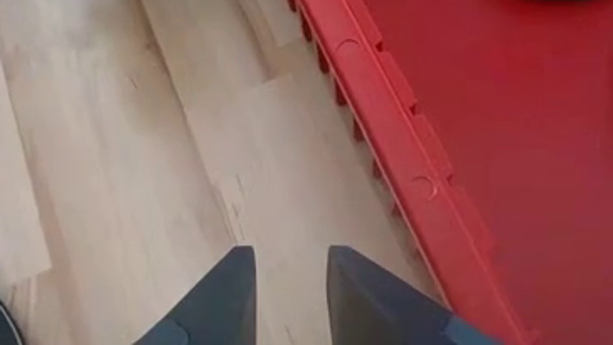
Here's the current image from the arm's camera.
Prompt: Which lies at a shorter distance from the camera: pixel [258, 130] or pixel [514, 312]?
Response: The nearer to the camera, of pixel [258, 130] and pixel [514, 312], is pixel [514, 312].

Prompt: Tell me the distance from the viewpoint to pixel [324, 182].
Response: The camera sees pixel [324, 182] at a depth of 41.5 centimeters.

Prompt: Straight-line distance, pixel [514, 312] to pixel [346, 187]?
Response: The straight-line distance between pixel [514, 312] and pixel [346, 187] is 22.4 centimeters.

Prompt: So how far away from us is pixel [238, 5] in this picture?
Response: The distance between the lens and pixel [238, 5] is 46.5 centimeters.

